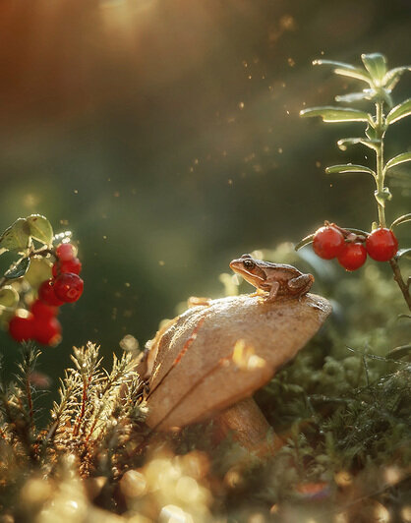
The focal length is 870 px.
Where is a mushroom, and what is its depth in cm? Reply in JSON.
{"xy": [226, 361], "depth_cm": 20.8}
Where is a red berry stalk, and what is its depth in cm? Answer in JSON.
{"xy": [50, 300], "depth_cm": 22.1}
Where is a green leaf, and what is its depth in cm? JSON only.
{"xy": [337, 114], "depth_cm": 22.7}
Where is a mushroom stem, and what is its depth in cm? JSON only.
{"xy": [248, 428], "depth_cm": 21.9}
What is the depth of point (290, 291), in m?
0.225
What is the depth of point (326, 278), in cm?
29.1
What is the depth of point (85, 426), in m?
0.210
